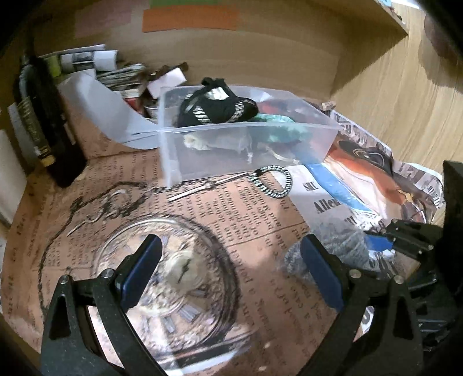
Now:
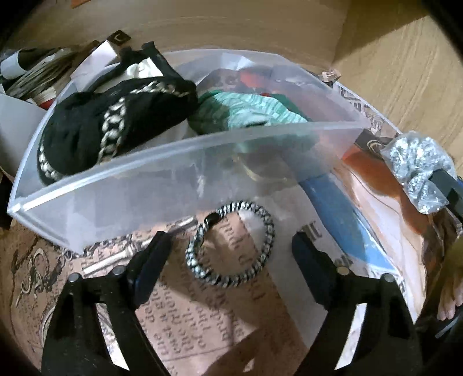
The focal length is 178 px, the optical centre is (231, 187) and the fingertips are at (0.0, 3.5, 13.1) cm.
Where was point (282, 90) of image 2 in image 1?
[292, 116]
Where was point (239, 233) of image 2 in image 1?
[272, 181]
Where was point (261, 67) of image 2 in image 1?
[277, 100]
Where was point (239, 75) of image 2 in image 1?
[261, 105]
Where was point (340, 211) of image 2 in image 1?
[329, 179]
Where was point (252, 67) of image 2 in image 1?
[271, 100]
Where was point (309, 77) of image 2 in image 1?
[310, 108]
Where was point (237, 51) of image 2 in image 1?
[262, 88]
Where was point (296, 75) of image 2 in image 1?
[301, 107]
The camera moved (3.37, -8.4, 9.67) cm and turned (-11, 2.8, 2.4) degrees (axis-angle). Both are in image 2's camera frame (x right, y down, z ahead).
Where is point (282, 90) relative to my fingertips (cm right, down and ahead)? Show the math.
Match in image 1: (292, 116)
Lens distortion: large, but it has little effect on this depth
With the camera's turn undone = (292, 116) rotated by (11, -2.8, -2.4) degrees = (284, 71)
Shift in y = 71 - 90 = -19 px
Pixels from centre = 71 - 187 = -116 px
Depth = (focal length × move down - pixels from centre × move ahead) / shift = (178 × (-8.4) - (-116) × 9.67) / (-19) = (-1495.2 - (-1121.72)) / (-19) = -373.48 / (-19) = 19.7 cm
Right of the camera ≈ 6.6 cm
Down from the camera ≈ -12.4 cm
From the fingertips = (right, down, depth) - fingertips = (6.6, -12.4, 19.7) - (0.0, 3.5, 13.1) = (6.6, -15.9, 6.6) cm
Between the fingers? no
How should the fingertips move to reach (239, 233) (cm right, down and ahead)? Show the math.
Match in image 1: (272, 181)
Lens distortion: small
With the camera's turn undone = (272, 181) rotated by (11, -2.8, -2.4) degrees = (263, 145)
Shift in y = 145 - 233 = -88 px
Pixels from centre = 145 - 187 = -42 px
Depth = (focal length × move down - pixels from centre × move ahead) / shift = (178 × (-8.4) - (-42) × 9.67) / (-88) = (-1495.2 - (-406.14)) / (-88) = -1089.06 / (-88) = 12.4 cm
Right of the camera ≈ 0.6 cm
Down from the camera ≈ 3.4 cm
From the fingertips = (right, down, depth) - fingertips = (0.6, 3.4, 12.4) - (0.0, 3.5, 13.1) = (0.6, -0.1, -0.7) cm
Between the fingers? yes
